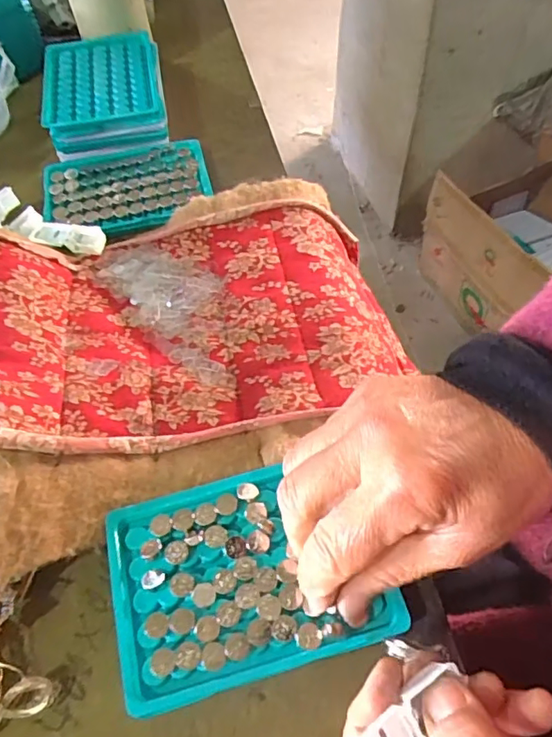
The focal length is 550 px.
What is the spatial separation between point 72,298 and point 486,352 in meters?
0.27

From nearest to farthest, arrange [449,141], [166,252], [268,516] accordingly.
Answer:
[268,516]
[166,252]
[449,141]

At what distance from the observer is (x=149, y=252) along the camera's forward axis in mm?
408

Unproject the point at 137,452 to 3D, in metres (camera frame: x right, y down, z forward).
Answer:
(-0.077, 0.047, 0.308)

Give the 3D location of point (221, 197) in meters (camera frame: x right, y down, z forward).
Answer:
(-0.042, -0.132, 0.427)

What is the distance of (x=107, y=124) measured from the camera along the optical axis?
1.502 feet

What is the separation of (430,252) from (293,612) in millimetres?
1113

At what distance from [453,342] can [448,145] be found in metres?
0.45

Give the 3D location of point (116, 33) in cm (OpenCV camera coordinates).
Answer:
(-15.2, -31.9, 52.8)

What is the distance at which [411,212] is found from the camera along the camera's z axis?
1.39 m

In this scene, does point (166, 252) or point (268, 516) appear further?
point (166, 252)

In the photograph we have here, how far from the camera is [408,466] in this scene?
204 mm

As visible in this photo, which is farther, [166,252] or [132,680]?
[166,252]

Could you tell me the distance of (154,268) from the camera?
398 millimetres

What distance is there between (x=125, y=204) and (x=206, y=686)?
1.130 feet

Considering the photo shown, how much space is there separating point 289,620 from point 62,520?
125 mm

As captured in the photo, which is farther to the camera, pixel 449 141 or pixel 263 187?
pixel 449 141

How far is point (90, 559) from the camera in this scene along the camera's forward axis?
0.30 metres

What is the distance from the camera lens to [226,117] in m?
0.52

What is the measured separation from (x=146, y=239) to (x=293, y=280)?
0.383 feet

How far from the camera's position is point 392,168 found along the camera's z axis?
1315 mm

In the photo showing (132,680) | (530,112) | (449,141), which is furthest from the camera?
(449,141)

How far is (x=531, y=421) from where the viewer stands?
0.22m
